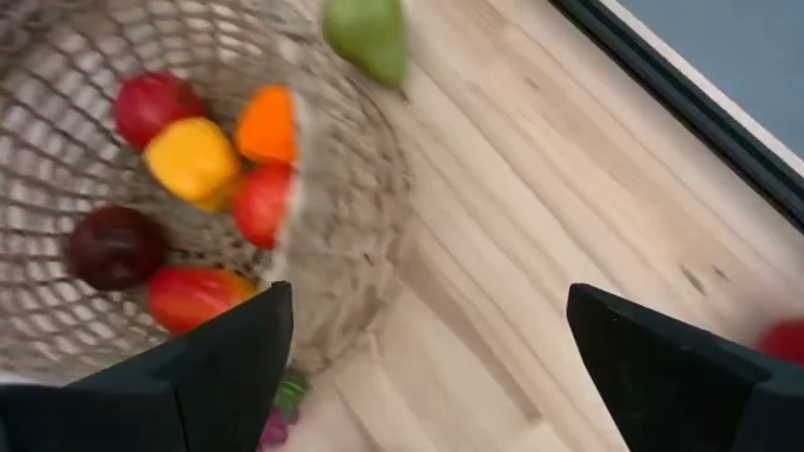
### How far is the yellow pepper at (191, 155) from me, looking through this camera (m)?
Maybe 0.364 m.

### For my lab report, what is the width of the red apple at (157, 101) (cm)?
The red apple at (157, 101): about 7.7 cm.

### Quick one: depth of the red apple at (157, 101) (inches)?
It's roughly 14.9 in from the lens.

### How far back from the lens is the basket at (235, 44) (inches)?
About 15.2 in from the camera.

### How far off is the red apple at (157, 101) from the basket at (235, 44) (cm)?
roughly 9.1 cm

